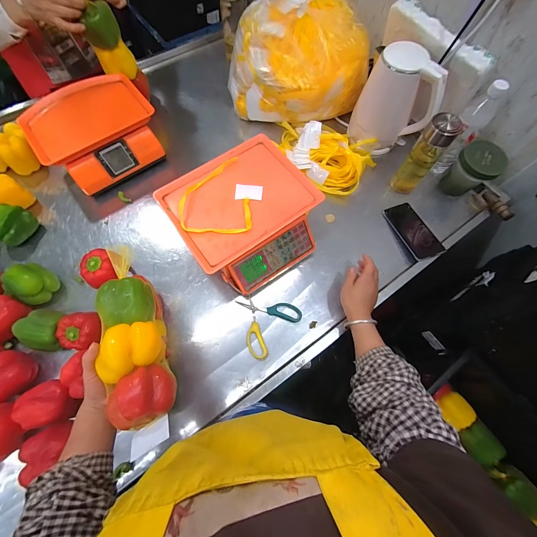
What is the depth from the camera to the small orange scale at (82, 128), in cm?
68.2
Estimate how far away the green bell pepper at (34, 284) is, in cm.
55.9
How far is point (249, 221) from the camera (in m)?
0.528
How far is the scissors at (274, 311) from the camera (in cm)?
55.8
